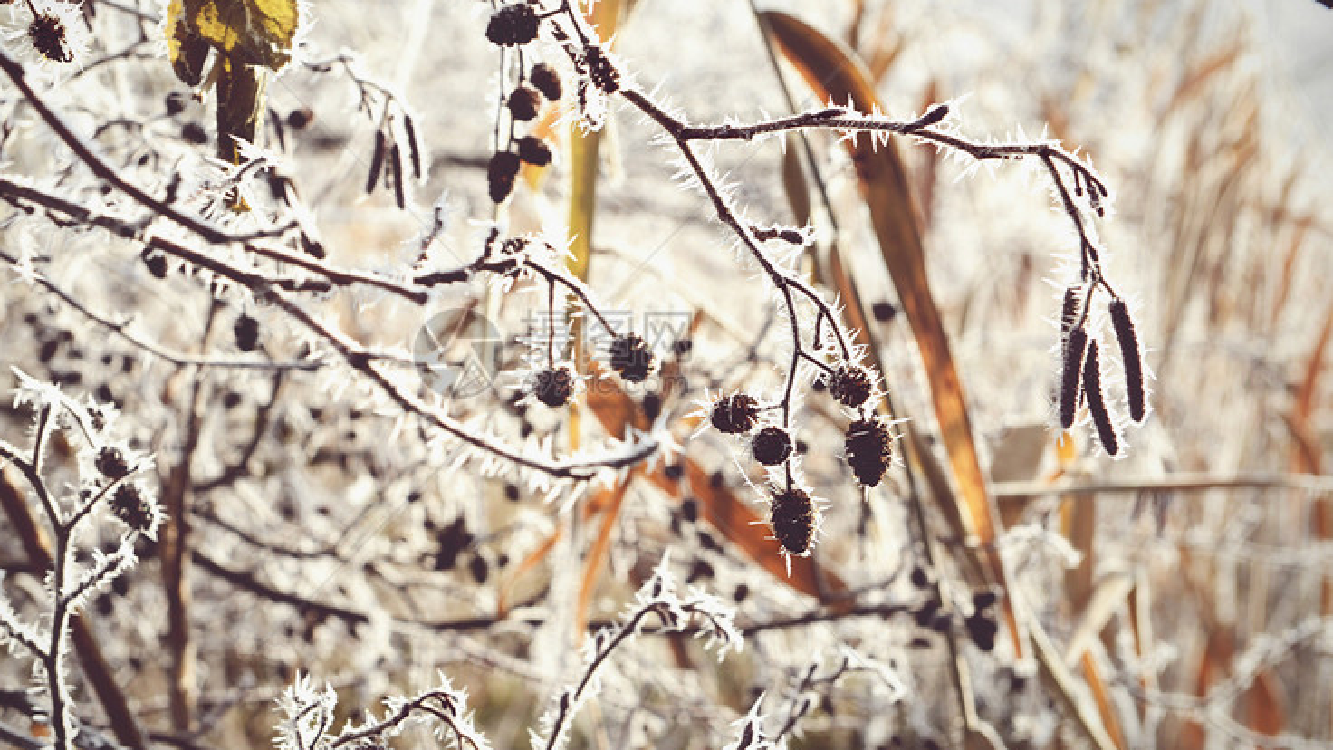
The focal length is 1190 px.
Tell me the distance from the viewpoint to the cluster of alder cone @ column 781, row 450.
~9.4 in
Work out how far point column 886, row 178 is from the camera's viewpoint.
~14.3 in
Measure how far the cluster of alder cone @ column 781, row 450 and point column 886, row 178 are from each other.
~6.1 in
